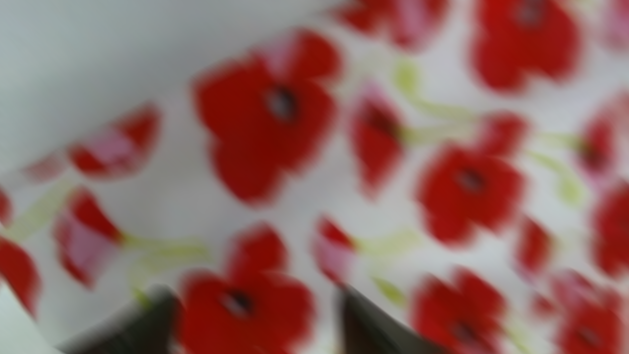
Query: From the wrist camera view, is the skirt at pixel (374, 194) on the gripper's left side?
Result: No.
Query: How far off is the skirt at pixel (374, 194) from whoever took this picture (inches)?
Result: Approximately 7.5 inches.
